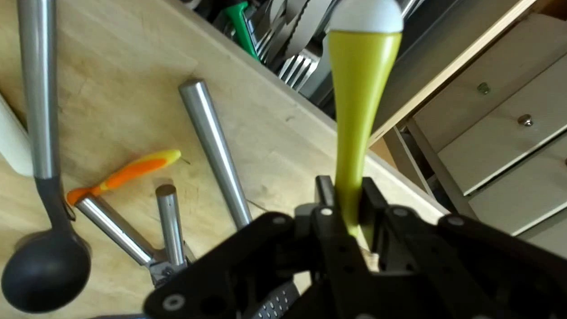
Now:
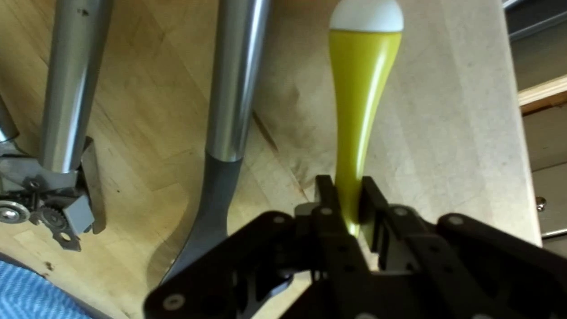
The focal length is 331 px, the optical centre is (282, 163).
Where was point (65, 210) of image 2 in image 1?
hidden
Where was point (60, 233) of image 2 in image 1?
hidden
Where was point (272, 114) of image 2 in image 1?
[257, 199]
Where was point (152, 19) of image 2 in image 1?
[188, 186]
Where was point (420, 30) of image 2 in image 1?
[298, 147]
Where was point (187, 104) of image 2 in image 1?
[217, 210]
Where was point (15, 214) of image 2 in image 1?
hidden
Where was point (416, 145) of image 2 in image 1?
hidden
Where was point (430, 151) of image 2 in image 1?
hidden
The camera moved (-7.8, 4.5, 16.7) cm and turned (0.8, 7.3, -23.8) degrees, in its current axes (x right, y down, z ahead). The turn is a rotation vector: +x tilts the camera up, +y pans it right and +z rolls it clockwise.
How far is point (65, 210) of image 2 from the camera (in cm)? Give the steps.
Match in image 1: hidden, so can't triangulate
Estimated depth: about 18.1 cm
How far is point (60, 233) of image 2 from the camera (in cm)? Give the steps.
Match in image 1: hidden, so can't triangulate
Estimated depth: about 20.5 cm
